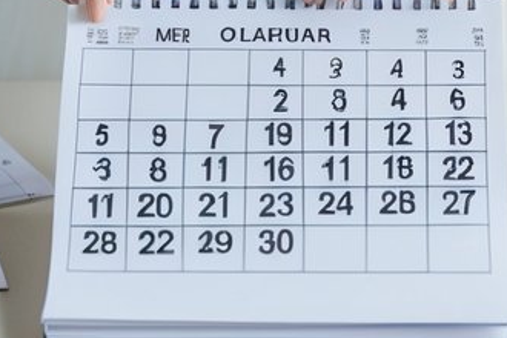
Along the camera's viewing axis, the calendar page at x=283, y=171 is 131.9 centimetres out.
